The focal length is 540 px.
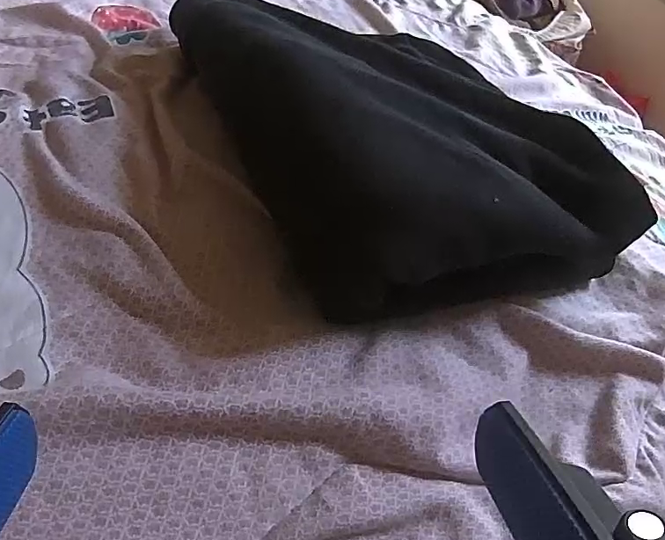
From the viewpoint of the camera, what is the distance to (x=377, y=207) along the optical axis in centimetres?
19.5

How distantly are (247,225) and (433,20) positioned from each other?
1.563 feet

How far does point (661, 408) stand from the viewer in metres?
0.243

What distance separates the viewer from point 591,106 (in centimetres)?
52.0

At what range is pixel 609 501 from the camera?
7.6cm

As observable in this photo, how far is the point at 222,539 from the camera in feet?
0.459

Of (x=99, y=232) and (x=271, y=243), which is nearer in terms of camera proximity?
(x=99, y=232)

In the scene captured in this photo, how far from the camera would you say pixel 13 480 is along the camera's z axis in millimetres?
88

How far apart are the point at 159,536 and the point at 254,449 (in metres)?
0.043

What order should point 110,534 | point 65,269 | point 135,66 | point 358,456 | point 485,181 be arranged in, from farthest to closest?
point 135,66 > point 485,181 > point 65,269 > point 358,456 > point 110,534

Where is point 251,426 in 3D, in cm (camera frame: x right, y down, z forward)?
(-2.5, 5.0, 16.8)

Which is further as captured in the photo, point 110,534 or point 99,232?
point 99,232

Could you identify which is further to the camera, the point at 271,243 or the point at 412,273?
the point at 271,243

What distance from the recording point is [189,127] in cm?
27.4

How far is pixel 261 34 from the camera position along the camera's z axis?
26.8cm

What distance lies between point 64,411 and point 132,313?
0.053 m

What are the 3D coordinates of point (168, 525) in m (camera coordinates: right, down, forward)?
(-0.044, 0.073, 0.136)

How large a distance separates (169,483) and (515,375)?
0.151 m

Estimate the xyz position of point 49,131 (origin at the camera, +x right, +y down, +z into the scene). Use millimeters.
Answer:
(-144, -72, 245)

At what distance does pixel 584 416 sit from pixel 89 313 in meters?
0.219

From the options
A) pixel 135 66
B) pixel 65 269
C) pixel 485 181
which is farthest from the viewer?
pixel 135 66

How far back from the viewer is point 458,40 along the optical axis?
1.839 feet
